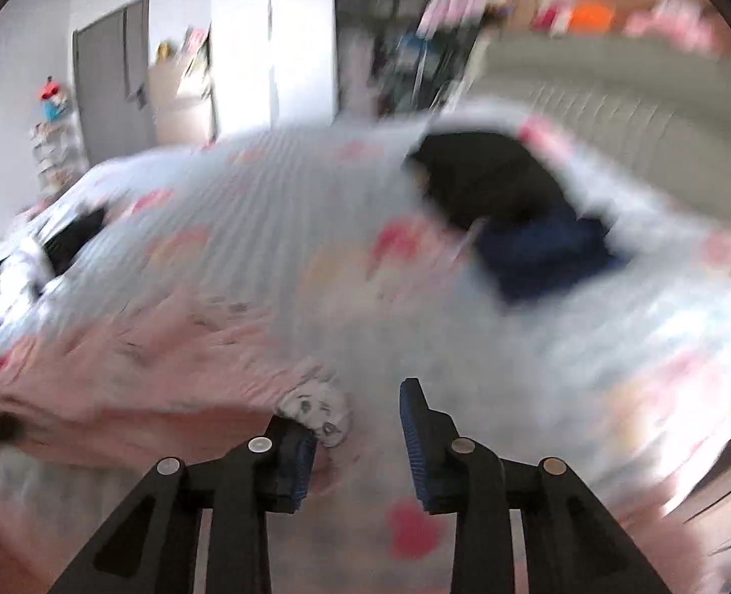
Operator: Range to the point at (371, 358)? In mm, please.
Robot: 243 mm
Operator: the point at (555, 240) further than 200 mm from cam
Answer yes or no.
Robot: yes
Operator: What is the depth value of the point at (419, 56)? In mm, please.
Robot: 1595 mm
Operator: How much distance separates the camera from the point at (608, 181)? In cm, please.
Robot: 46.5 cm
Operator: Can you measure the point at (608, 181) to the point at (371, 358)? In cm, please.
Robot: 62.0 cm
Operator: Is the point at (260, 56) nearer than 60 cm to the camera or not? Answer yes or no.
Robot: no
